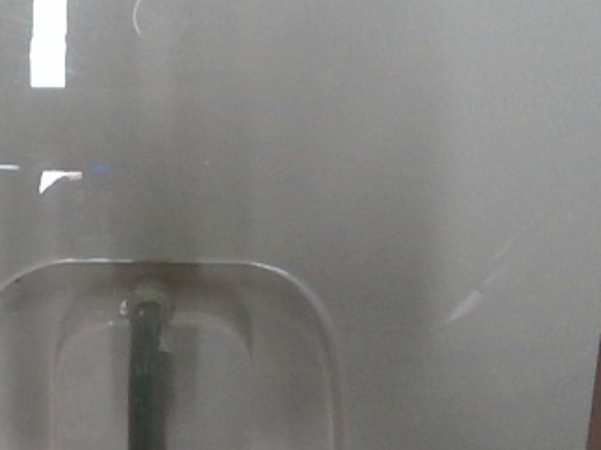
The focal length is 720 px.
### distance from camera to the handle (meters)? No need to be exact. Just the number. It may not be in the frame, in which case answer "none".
0.16

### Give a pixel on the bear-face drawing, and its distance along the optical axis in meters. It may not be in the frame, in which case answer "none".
none

